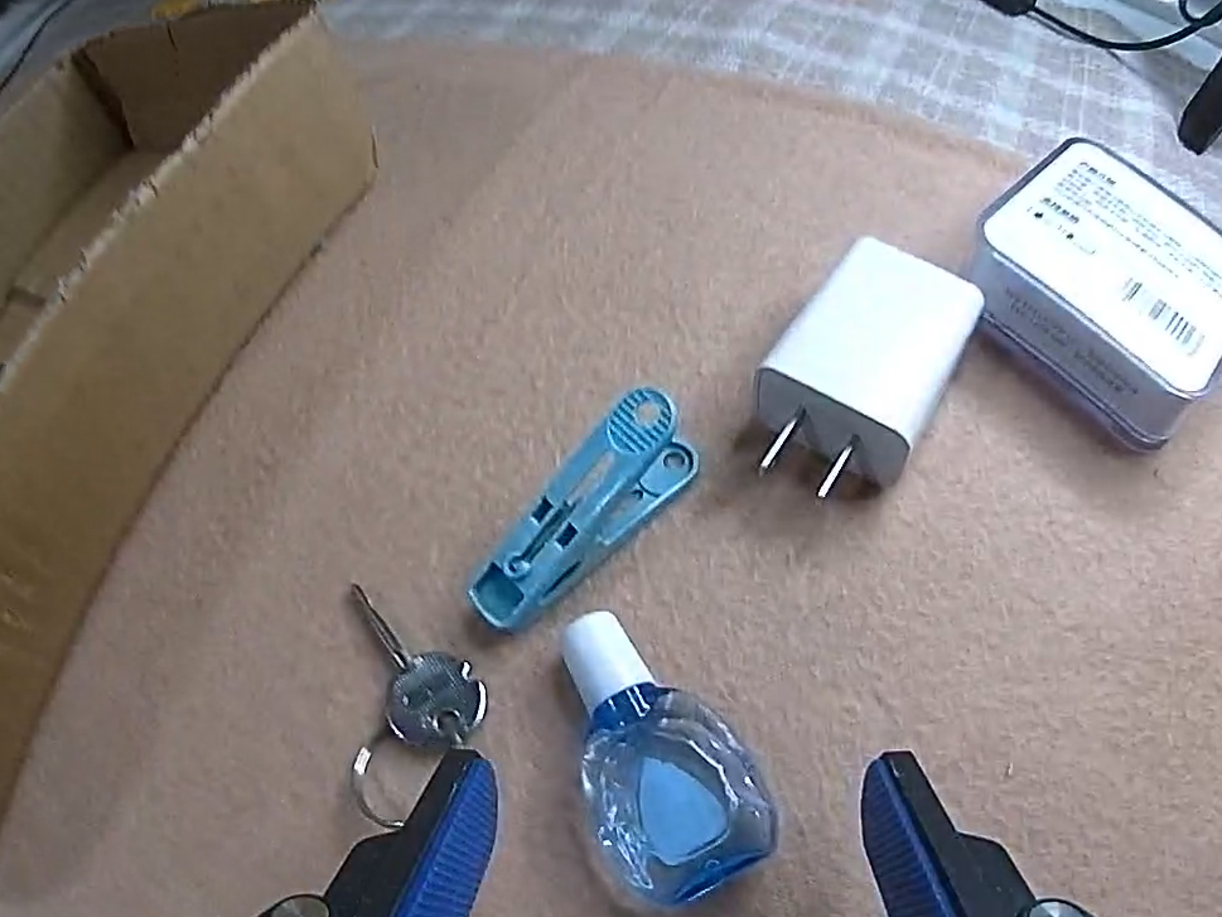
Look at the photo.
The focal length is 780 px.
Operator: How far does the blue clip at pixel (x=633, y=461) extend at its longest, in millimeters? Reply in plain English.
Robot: End to end, the blue clip at pixel (x=633, y=461) spans about 55 millimeters.
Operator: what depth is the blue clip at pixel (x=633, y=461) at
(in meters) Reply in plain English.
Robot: From the viewpoint of this photo, the blue clip at pixel (x=633, y=461) is 0.142 meters away.
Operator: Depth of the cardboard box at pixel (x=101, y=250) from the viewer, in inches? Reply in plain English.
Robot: The distance from the camera to the cardboard box at pixel (x=101, y=250) is 4.8 inches.
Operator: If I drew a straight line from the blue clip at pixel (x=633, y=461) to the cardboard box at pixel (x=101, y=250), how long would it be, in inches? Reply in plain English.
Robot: Straight-line distance, the blue clip at pixel (x=633, y=461) to the cardboard box at pixel (x=101, y=250): 5.0 inches.
